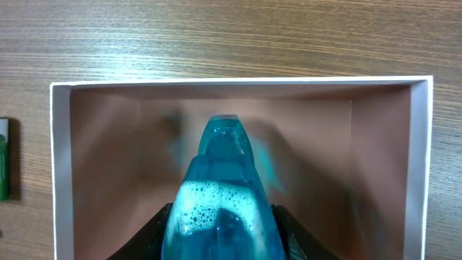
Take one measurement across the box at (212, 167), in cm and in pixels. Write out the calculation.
Real span ≈ 19.2 cm
Endpoints: (52, 167), (428, 167)
Span in pixels = 428 − 52 = 376 px
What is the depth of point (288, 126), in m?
0.200
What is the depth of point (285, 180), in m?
0.203
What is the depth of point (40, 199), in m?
0.241
